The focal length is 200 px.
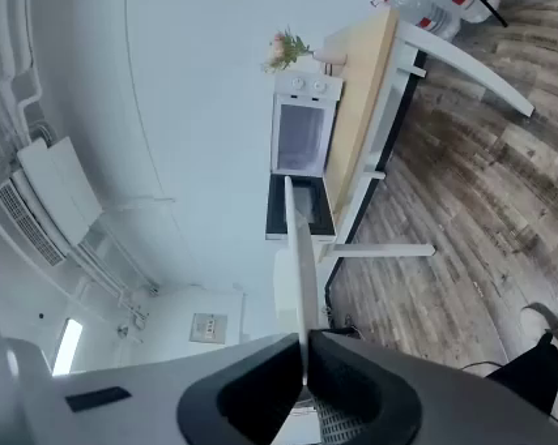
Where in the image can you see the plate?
(301, 252)

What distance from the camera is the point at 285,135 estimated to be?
0.804m

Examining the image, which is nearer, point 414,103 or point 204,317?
point 414,103

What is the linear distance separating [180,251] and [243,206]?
1216 millimetres

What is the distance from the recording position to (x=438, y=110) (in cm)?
89.9

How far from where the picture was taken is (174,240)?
2.393m

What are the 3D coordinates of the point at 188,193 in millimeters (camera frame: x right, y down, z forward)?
(-892, -287, 1908)

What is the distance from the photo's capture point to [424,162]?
3.490ft

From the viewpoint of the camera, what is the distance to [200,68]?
3.842ft

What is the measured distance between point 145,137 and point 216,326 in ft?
8.575

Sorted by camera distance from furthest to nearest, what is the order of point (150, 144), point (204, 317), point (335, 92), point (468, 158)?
point (204, 317)
point (150, 144)
point (468, 158)
point (335, 92)

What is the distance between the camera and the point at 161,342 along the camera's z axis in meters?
2.495

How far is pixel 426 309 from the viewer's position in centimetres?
93.7

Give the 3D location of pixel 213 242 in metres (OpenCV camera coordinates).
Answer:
(-0.795, 0.231, 2.373)

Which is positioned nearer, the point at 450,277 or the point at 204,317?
the point at 450,277

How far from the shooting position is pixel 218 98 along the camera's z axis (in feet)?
4.318

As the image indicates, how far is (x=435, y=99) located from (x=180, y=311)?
391.4 centimetres

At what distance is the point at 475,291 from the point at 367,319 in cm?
120.8
